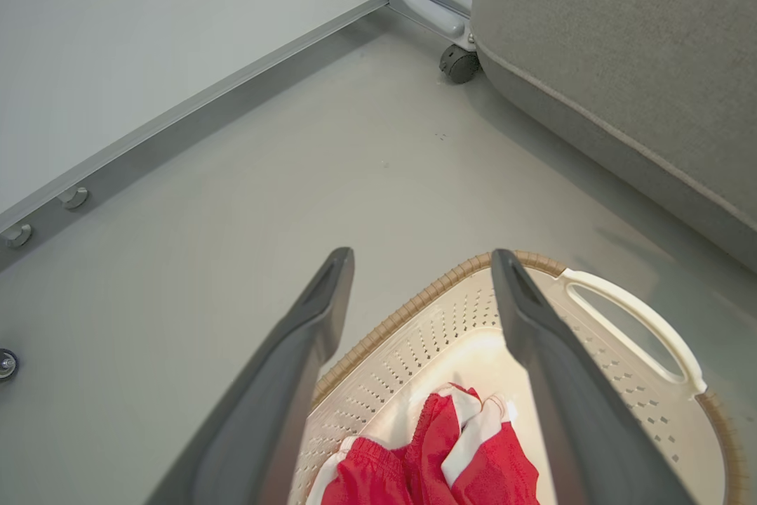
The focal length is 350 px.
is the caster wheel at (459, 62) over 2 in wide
Yes
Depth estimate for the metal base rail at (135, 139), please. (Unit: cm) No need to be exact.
45
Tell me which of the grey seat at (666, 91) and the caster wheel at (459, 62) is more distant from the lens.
caster wheel
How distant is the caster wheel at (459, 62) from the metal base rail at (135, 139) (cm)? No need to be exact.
47
